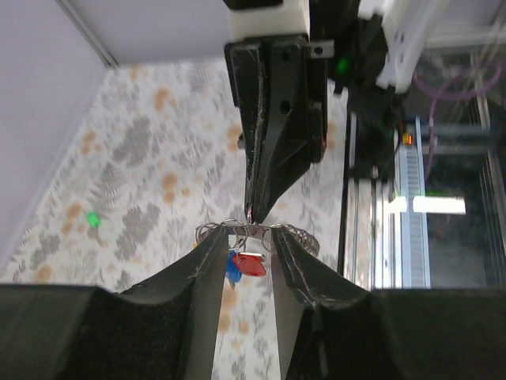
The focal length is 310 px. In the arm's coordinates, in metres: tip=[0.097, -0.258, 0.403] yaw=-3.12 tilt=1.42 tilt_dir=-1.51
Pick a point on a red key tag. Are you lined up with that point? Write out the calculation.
Red key tag: pixel (250, 265)
Spot straight below the gripper: (303, 333)
Gap right in the picture ≈ -0.015 m
Gap up in the picture ≈ 0.007 m
Picture right, in the arm's axes = (cos(yaw), sin(yaw)) = (cos(-3.12), sin(-3.12)) = (-1.000, -0.022)
Picture up, in the arm's axes = (-sin(yaw), cos(yaw)) = (0.022, -1.000)
Move = gap right × picture right + gap up × picture up = -0.015 × (-1.000, -0.022) + 0.007 × (0.022, -1.000) = (0.015, -0.007) m
New position = tip + move = (0.097, -0.258) + (0.015, -0.007) = (0.112, -0.265) m
Length of the move = √(0.015² + (-0.007)²) = 0.017 m
Lined up (within 0.02 m)? 0.017 < 0.02, so yes
